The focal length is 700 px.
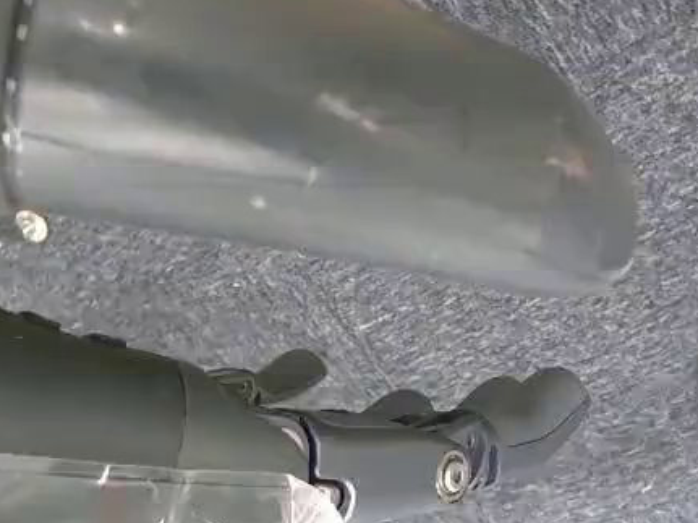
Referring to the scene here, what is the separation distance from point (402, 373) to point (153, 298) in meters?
0.329

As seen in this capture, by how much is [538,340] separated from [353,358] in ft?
0.717

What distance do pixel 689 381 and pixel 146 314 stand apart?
0.644m

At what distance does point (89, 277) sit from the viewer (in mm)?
924

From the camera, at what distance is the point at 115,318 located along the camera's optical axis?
940mm

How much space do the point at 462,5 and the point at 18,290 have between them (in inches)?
27.83

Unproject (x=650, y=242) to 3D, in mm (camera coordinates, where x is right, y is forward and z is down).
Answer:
(286, 645, -18)

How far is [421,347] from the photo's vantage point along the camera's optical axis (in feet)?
2.602

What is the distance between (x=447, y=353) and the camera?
78.3 cm

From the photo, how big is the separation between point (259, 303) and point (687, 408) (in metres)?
0.485

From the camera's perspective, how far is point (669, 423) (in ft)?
2.355

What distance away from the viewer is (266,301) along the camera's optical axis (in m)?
0.842

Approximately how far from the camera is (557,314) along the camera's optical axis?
0.715 meters

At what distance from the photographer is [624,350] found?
70.4cm

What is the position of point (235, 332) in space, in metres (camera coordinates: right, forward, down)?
(-0.137, 0.879, 0.087)

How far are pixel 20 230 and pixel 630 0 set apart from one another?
0.759 metres

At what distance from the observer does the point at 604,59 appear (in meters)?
0.593

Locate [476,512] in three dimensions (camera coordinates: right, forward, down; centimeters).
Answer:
(15.5, 85.1, 30.2)
